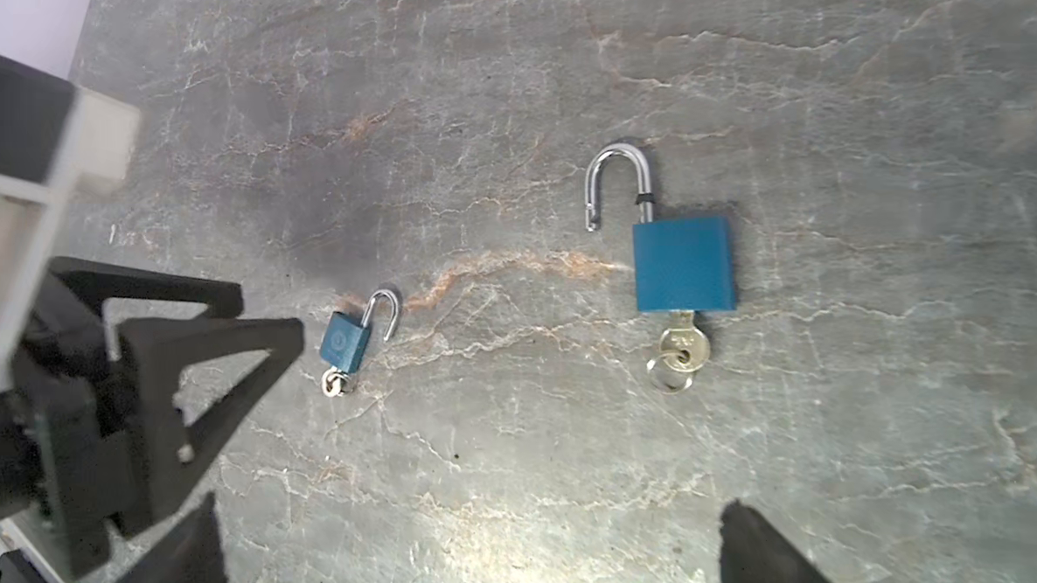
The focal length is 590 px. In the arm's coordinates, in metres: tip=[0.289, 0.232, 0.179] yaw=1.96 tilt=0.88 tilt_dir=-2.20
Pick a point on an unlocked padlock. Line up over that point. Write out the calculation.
Unlocked padlock: at (347, 336)
Going straight down, the gripper lands at: (692, 437)
Offset right in the image ~ -0.181 m
Offset up in the image ~ 0.042 m
Image right, in the arm's axes = (cos(yaw), sin(yaw)) = (cos(1.96), sin(1.96)) = (-0.379, 0.925)
Image up, in the arm's axes = (-sin(yaw), cos(yaw)) = (-0.925, -0.379)
Move = offset right * image right + offset up * image up = -0.181 * (-0.379, 0.925) + 0.042 * (-0.925, -0.379) = (0.030, -0.183) m
Goal = tip + move = (0.289, 0.232) + (0.030, -0.183) = (0.319, 0.049) m
Distance to move = sqrt(0.030**2 + (-0.183)**2) = 0.185 m
Lined up already (within 0.02 m)? 0.185 >= 0.02, so no
